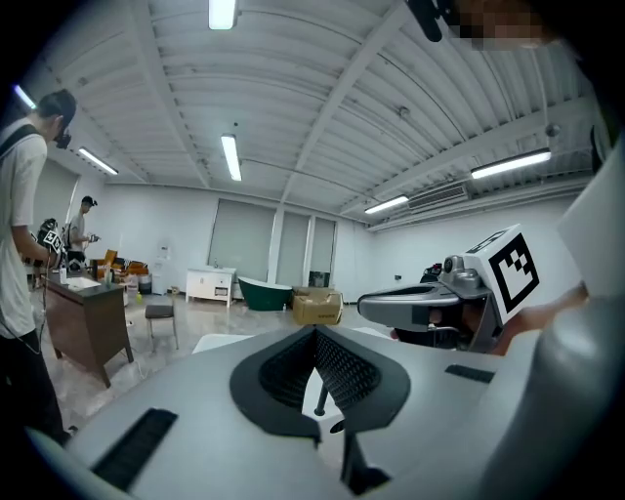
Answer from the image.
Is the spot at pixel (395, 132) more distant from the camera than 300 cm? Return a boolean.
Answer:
false
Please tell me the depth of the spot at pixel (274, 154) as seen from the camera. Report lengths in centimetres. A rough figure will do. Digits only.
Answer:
228
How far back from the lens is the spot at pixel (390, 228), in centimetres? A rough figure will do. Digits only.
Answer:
441
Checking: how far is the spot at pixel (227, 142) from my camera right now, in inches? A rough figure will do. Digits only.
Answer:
60
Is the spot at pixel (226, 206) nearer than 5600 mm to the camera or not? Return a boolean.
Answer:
true
